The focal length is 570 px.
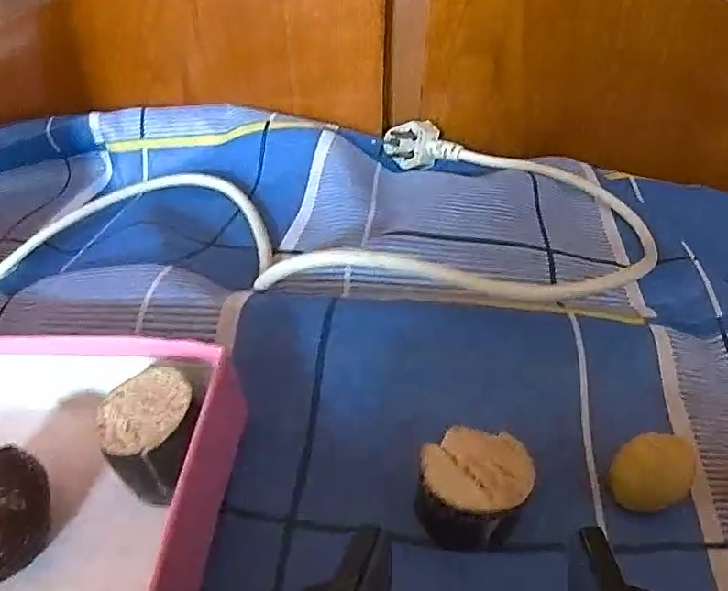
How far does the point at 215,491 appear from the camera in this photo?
0.149m

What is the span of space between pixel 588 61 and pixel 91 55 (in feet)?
1.118

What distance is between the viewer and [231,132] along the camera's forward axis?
0.357m

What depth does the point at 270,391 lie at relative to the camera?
0.192m

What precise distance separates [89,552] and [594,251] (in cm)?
25.2

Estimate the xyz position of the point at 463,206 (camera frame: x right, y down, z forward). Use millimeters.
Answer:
(51, -47, 291)

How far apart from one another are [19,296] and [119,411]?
144 mm

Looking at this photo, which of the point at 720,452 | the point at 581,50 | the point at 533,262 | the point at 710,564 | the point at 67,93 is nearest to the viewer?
the point at 710,564

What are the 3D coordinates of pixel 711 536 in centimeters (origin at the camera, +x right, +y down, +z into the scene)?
(11.0, 7.6, 14.4)

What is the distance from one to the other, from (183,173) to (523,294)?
242 millimetres

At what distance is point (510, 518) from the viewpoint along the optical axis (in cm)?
14.4

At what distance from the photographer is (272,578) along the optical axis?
0.143 m

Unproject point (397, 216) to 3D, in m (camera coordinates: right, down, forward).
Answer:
(0.016, -0.041, 0.289)

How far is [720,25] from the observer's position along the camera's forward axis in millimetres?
288

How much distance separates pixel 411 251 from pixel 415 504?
0.424 ft

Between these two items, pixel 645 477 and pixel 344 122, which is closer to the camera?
pixel 645 477

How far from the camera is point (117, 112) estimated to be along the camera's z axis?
354mm

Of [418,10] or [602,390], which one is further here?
[418,10]

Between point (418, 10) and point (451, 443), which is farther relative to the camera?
point (418, 10)

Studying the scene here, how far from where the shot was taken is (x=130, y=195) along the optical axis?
32.9cm

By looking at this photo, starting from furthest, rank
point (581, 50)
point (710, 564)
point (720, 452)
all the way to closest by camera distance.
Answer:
point (581, 50)
point (720, 452)
point (710, 564)

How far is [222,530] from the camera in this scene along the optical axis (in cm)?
15.5

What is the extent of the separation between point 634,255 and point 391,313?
0.137m
